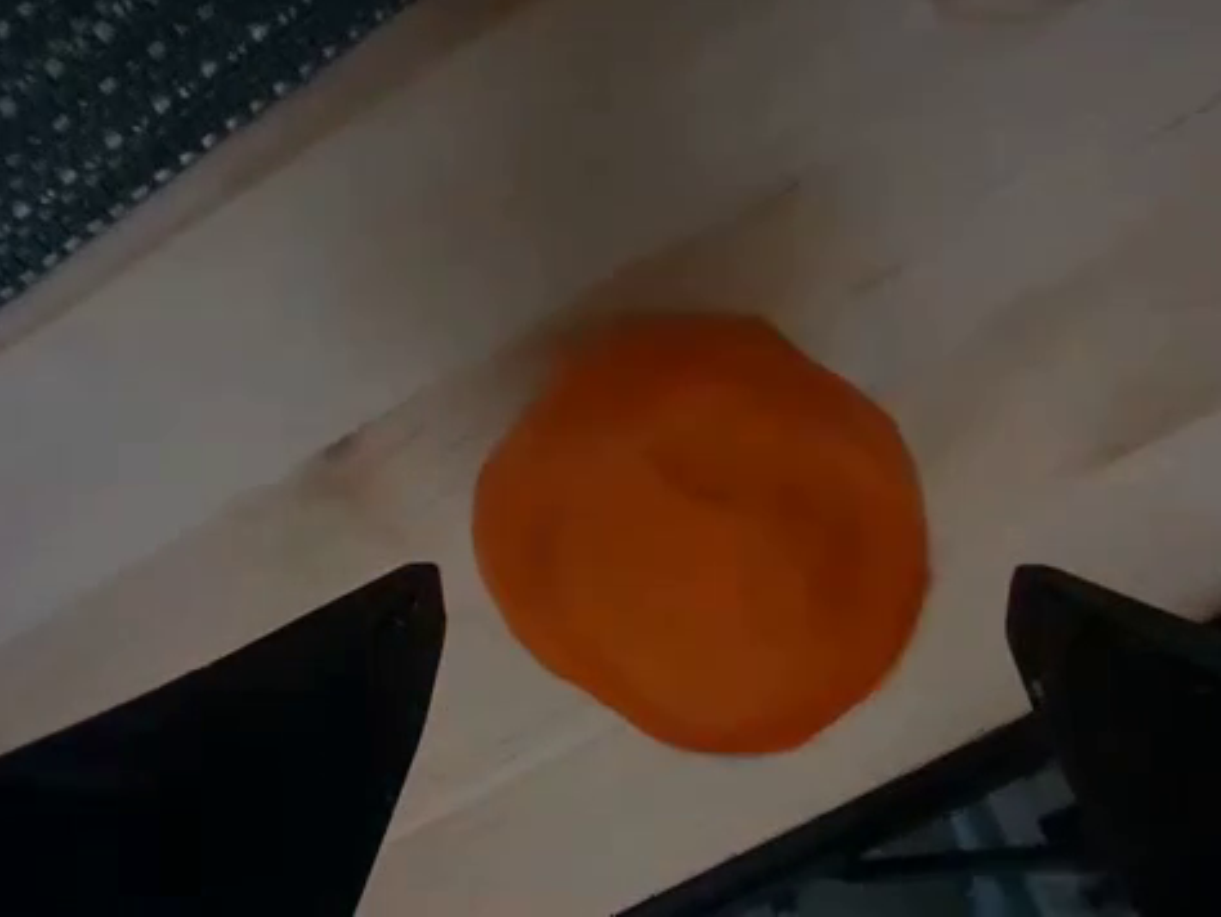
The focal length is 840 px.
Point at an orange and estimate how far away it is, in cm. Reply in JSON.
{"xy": [704, 529], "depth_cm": 11.2}
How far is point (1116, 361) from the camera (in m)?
0.177
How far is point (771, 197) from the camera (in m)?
0.156
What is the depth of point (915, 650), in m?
0.204
